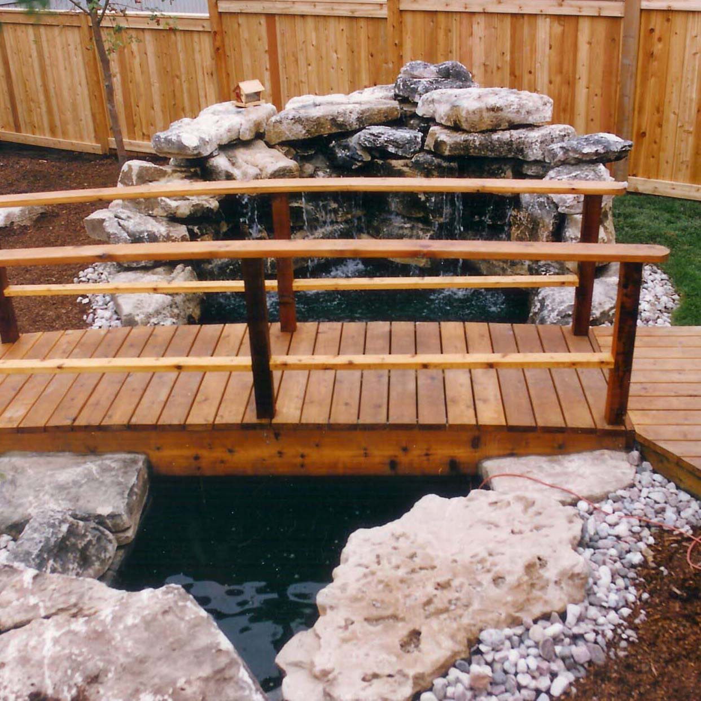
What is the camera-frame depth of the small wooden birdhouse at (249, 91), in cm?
664.5
